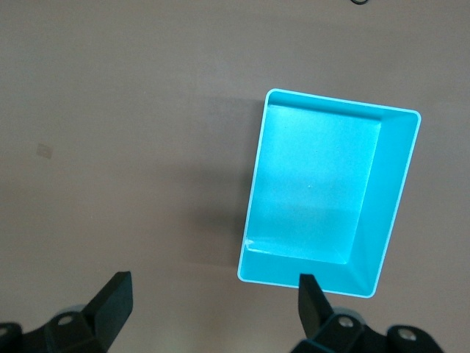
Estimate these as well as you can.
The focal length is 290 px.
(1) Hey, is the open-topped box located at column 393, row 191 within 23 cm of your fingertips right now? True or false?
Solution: False
